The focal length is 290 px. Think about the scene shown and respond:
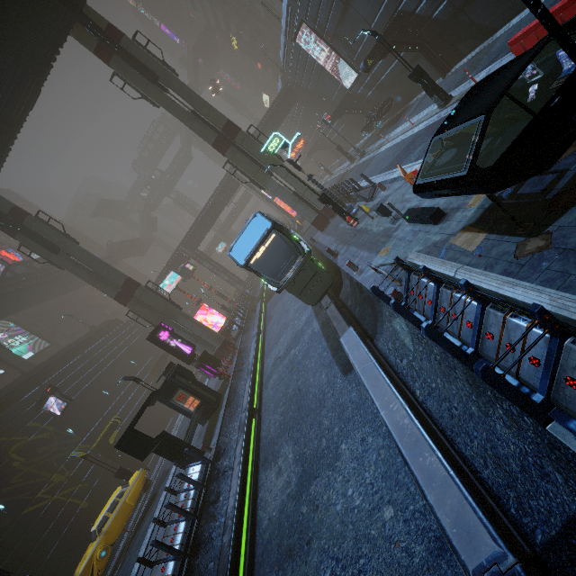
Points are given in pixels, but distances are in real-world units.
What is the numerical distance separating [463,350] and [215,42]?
9118cm

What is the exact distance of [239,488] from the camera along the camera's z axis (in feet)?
32.6

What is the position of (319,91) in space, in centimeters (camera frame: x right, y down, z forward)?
(370, -2345, 3434)

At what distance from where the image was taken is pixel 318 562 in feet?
20.8

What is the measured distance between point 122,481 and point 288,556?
930 inches

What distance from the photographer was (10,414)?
2262cm

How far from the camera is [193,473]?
39.9 ft

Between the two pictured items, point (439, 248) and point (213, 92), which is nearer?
point (439, 248)

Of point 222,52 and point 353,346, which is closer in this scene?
point 353,346

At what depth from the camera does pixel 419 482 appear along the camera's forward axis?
15.5ft

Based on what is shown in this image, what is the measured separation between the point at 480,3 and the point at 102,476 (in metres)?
39.5

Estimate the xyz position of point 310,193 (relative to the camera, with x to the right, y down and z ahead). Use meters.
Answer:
(1.72, -7.12, 21.59)

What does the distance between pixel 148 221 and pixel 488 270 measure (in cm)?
8124

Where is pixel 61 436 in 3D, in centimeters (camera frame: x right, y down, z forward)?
(-1872, 1232, 2381)

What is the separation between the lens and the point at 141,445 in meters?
12.8

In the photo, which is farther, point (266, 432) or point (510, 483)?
point (266, 432)

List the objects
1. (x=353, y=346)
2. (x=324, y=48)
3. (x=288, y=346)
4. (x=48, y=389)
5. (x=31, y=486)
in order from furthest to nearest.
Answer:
1. (x=324, y=48)
2. (x=48, y=389)
3. (x=31, y=486)
4. (x=288, y=346)
5. (x=353, y=346)

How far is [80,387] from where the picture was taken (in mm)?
28312

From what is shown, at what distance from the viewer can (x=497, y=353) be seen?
13.4ft

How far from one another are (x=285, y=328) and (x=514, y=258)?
589 inches

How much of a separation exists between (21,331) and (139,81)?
136ft

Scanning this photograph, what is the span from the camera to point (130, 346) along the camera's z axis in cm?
3747

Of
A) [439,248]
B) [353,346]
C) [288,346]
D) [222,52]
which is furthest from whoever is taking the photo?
[222,52]
